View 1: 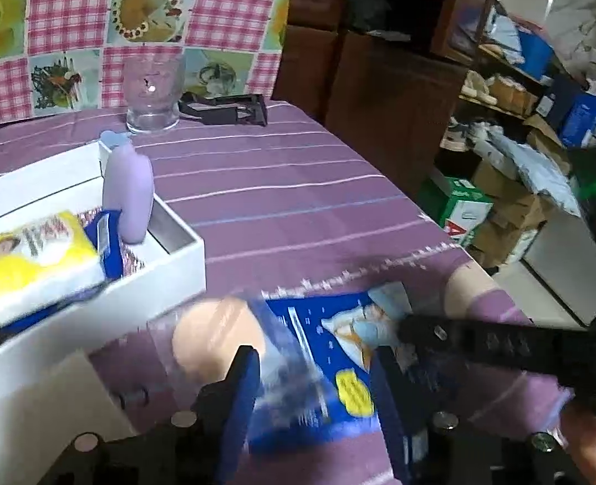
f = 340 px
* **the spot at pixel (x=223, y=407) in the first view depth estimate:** 0.08m.
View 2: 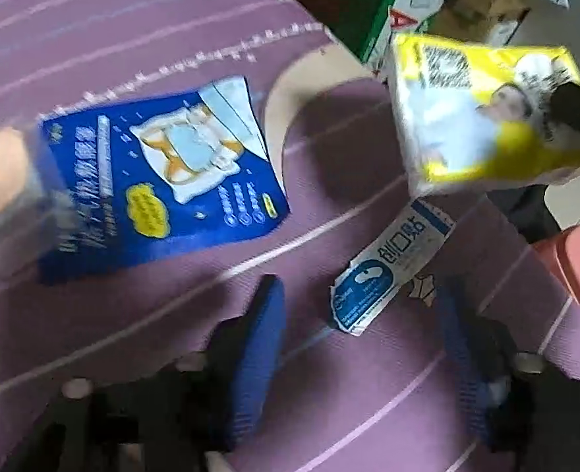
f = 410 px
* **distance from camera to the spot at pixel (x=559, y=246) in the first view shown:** 1.19m.
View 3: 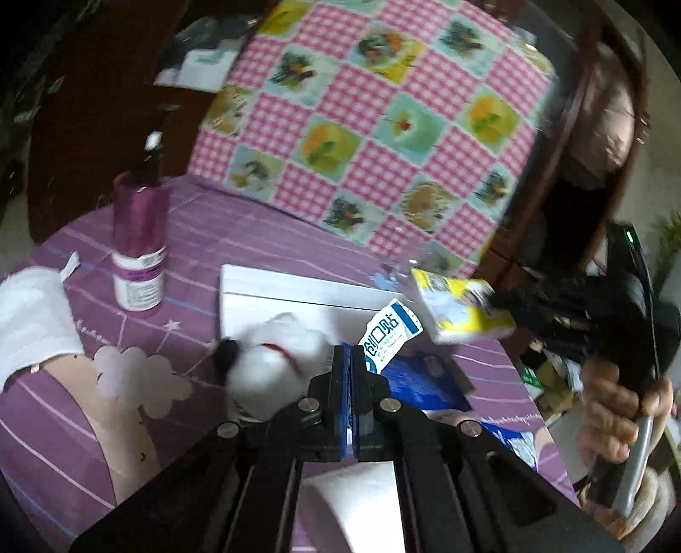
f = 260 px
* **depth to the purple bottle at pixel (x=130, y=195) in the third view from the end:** 0.20m.
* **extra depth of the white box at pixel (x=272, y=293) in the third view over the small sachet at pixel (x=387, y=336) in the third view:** 0.17m.
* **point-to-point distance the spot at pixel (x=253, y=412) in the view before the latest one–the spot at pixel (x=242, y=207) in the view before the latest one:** 0.12m.
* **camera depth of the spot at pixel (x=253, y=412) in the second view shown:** 0.09m.
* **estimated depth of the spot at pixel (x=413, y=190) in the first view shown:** 0.93m.
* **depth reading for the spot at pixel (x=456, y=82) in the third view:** 0.36m.
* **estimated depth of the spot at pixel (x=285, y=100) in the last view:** 0.42m.
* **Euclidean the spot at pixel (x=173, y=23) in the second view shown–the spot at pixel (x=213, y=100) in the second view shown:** 0.09m.
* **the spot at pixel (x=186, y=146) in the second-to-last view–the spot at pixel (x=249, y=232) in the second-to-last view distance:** 0.06m.
